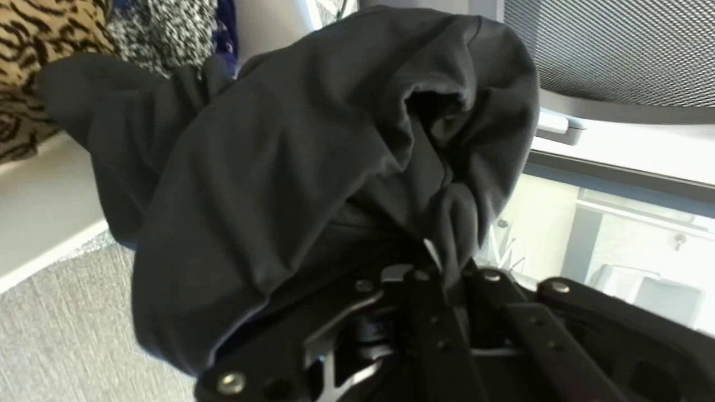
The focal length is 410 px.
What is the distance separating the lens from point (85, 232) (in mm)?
249

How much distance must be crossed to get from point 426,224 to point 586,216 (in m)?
2.872

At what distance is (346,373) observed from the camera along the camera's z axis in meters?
0.117

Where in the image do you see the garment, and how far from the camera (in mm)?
(312, 146), 129 mm

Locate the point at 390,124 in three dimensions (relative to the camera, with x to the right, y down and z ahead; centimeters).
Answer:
(1.0, -2.4, 12.7)

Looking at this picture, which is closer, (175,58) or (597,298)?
(597,298)

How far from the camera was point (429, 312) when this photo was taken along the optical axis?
0.331 ft

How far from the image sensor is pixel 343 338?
0.118 meters

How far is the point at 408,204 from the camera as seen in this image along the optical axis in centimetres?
13.5

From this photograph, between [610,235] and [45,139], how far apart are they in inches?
110.73

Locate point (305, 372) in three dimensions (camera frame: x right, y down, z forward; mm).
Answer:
(-12, 39, 94)

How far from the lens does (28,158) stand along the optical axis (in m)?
0.315

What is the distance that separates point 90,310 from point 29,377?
0.193 metres

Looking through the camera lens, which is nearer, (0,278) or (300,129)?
(300,129)

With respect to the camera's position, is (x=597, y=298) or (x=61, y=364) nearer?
(x=597, y=298)

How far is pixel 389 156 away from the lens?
0.416 feet

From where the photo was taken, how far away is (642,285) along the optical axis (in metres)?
2.363

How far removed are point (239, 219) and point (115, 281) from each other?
1.141 metres
